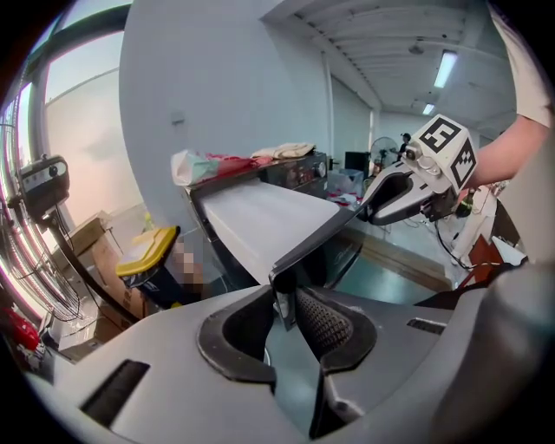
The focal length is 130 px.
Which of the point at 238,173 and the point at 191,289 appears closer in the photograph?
the point at 238,173

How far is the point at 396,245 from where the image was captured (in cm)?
129.7

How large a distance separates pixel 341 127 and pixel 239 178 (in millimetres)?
2915

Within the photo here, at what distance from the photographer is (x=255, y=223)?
167mm

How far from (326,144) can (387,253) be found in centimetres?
173.6

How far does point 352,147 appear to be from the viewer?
2776mm

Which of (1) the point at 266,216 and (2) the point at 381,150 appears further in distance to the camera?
(2) the point at 381,150

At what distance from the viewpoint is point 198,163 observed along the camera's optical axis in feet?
0.80

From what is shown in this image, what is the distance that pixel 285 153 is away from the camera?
0.46 meters

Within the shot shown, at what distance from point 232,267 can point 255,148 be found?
3.527ft

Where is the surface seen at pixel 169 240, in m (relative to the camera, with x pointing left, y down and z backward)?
(0.660, 0.112, -0.643)

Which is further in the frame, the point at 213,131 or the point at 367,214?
the point at 213,131

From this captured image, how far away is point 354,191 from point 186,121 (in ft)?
6.12

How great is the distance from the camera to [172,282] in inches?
23.85

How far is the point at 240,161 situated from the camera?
0.34 meters

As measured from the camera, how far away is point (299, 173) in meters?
0.46

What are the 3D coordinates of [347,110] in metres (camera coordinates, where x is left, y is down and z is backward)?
(-1.478, -2.467, -2.191)
